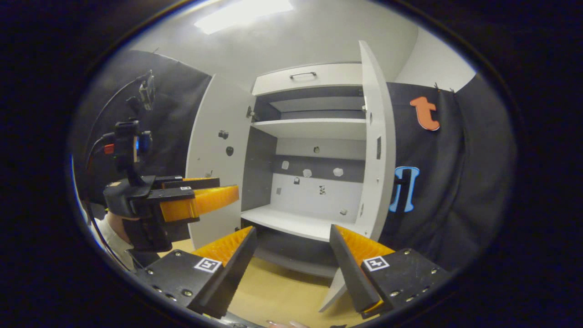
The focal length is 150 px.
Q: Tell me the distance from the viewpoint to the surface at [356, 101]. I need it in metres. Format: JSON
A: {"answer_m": 0.535}
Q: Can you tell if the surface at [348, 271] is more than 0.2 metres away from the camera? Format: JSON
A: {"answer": false}
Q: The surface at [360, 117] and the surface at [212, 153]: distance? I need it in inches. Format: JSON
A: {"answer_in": 27.4}
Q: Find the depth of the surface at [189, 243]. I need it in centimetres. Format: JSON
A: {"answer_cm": 68.5}
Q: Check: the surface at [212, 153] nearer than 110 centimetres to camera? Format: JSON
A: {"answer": true}
